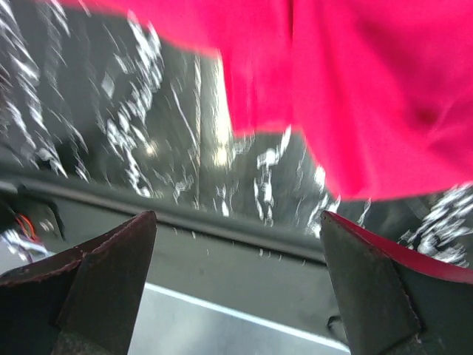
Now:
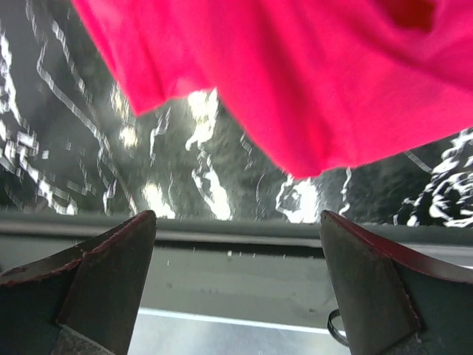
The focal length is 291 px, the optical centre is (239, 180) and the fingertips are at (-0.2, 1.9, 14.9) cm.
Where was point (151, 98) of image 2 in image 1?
[247, 127]
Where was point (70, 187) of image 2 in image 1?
[157, 176]
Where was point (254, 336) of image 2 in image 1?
[257, 334]
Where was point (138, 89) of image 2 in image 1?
[241, 121]
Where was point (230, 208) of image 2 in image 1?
[273, 216]
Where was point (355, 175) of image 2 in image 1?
[372, 208]
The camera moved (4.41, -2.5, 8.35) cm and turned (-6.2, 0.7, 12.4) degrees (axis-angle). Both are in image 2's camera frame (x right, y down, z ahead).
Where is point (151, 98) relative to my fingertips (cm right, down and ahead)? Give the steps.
Match in image 1: (247, 127)
Lens distortion: small
Corrected for the turn = (247, 127) rotated by (6.2, -0.7, -12.4) degrees = (228, 94)
Shift in x = 228 - 151 = 77 px
Pixels from centre = 228 - 239 = -11 px
Depth = (focal length × move right - pixels from centre × move ahead) / shift = (291 × 4.41 - (-11) × 8.35) / 77 = (1283.31 - (-91.85)) / 77 = 1375.16 / 77 = 17.9 cm
Right of the camera = (x - centre x) × depth / focal length = (151 - 239) × 17.9 / 291 = -5.4 cm
Down from the camera = (y - centre y) × depth / focal length = (98 - 180) × 17.9 / 291 = -5.0 cm
From the fingertips = (right, down, depth) - fingertips = (-5.4, -5.0, 17.9) - (-0.2, 1.9, 14.9) = (-5.2, -6.9, 3.0) cm
Would the fingertips close on that exact spot? no
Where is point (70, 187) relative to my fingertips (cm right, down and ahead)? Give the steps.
Match in image 1: (157, 176)
Lens distortion: small
Corrected for the turn = (157, 176) rotated by (6.2, -0.7, -12.4) degrees = (150, 163)
Shift in x = 150 - 70 = 80 px
Pixels from centre = 150 - 239 = -89 px
Depth = (focal length × move right - pixels from centre × move ahead) / shift = (291 × 4.41 - (-89) × 8.35) / 80 = (1283.31 - (-743.15)) / 80 = 2026.46 / 80 = 25.3 cm
Right of the camera ≈ -14.9 cm
Down from the camera ≈ 0.6 cm
From the fingertips = (right, down, depth) - fingertips = (-14.9, 0.6, 25.3) - (-0.2, 1.9, 14.9) = (-14.7, -1.3, 10.4) cm
Would the fingertips close on that exact spot? no
